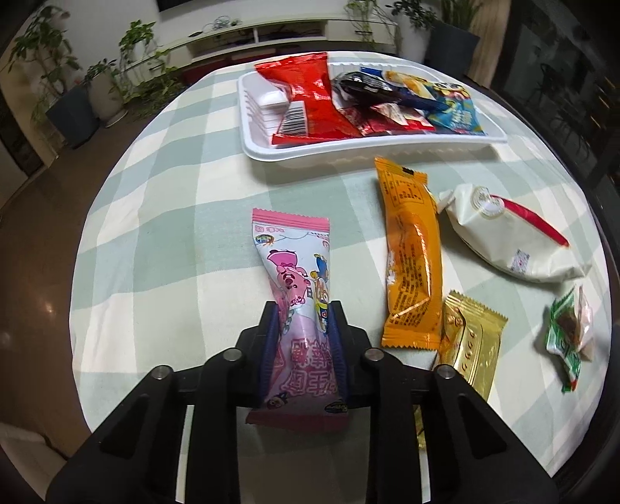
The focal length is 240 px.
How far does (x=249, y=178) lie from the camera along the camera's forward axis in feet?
0.578

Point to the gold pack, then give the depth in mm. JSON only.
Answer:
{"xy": [471, 345], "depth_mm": 100}

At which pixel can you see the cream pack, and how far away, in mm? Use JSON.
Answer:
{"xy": [504, 240], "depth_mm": 115}

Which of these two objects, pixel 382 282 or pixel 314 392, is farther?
pixel 382 282

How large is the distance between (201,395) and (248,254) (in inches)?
3.82

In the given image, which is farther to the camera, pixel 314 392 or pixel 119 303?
pixel 119 303

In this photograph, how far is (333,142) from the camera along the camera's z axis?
152 mm

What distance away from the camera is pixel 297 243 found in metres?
0.131

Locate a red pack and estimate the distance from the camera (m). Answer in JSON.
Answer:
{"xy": [310, 101], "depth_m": 0.168}

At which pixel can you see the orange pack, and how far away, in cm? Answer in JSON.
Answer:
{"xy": [413, 256], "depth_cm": 12.3}

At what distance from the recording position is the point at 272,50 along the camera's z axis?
4.299ft

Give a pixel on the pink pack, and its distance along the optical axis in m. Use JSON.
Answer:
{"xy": [298, 310], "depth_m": 0.108}

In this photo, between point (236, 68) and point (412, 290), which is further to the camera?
point (236, 68)

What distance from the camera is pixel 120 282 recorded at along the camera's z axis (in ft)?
0.447

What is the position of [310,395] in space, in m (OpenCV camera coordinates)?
(0.003, 0.066, 0.092)

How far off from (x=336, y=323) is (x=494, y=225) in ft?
0.378

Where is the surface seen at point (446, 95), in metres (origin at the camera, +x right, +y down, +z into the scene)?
(0.160, -0.169, 0.189)

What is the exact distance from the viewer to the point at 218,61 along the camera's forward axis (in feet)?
4.249

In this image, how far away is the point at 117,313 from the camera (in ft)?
0.408

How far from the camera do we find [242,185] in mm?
173

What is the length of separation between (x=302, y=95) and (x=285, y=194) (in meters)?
0.088

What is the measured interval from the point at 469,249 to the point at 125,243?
26.0 cm

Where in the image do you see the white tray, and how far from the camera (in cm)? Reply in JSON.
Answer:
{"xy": [349, 149], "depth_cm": 15.7}
